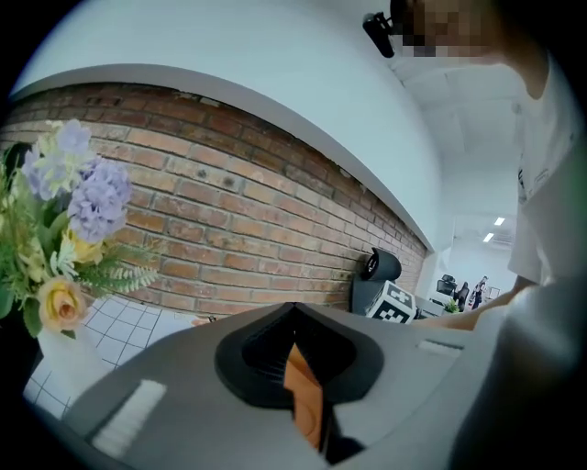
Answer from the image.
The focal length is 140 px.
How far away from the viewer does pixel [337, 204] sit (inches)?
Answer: 23.5in or so.
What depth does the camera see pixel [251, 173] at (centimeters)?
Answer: Depth: 41.3cm.
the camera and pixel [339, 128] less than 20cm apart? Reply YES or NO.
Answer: NO
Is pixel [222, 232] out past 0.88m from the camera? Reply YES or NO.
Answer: NO
